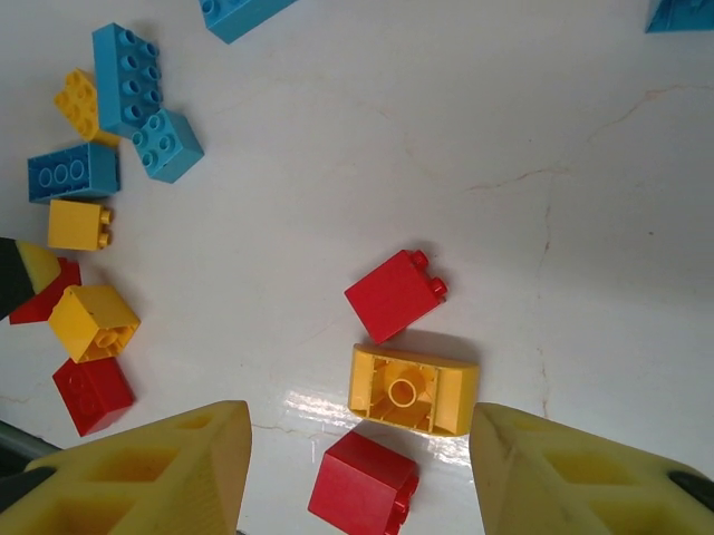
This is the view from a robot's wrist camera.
Question: Distance of the yellow lego at x=93, y=322 from the gripper fingertips? Use a full sentence.
Answer: The yellow lego at x=93, y=322 lies roughly 237 millimetres from the fingertips.

Question: So is the yellow-orange lego at x=75, y=100 left of the fingers, or right of them? Use a full sentence.
Answer: To center on the yellow-orange lego at x=75, y=100, the arm must translate left.

Question: From fingertips to the red lego at x=365, y=485, what's the distance? Use a full sentence.
Answer: Measured from the fingertips, the red lego at x=365, y=485 is 123 millimetres away.

Question: How far away along the pointing direction is the yellow-orange lego at x=75, y=100 from the gripper fingertips? Use a full sentence.
Answer: Projected onto the approach axis, the distance from the fingertips to the yellow-orange lego at x=75, y=100 comes to 241 millimetres.

Question: In the end effector frame, what up/down move lines me up with the yellow-orange lego at x=75, y=100? Use a full sentence.
Answer: From the hand camera's perspective, the yellow-orange lego at x=75, y=100 is offset from the gripper centerline by 41 millimetres up.

